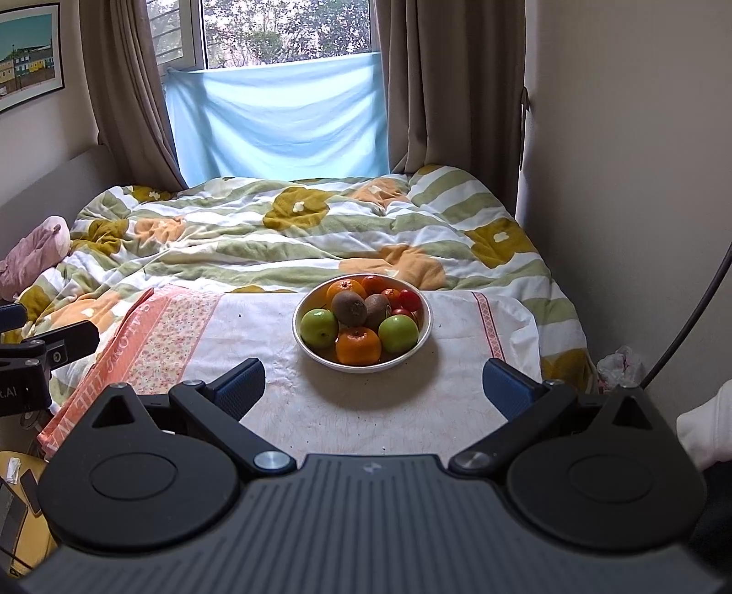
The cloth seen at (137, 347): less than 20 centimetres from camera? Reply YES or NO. NO
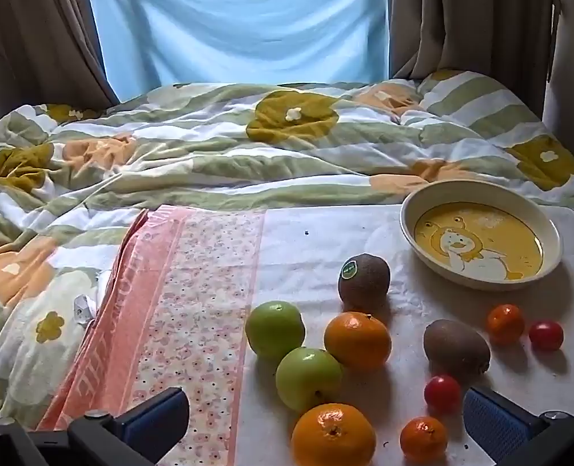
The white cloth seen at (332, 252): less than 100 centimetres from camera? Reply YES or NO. YES
